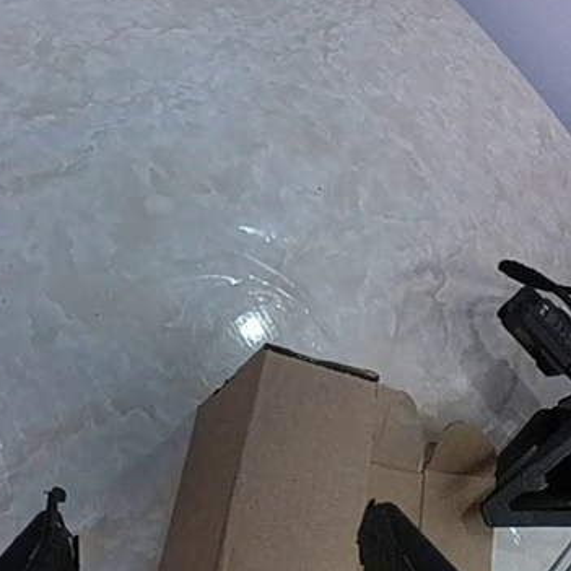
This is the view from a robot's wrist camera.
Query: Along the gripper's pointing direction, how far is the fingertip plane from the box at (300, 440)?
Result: 3.5 in
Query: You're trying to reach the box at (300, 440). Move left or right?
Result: Right
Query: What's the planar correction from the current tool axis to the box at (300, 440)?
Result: Right 1.3 in / down 2.5 in
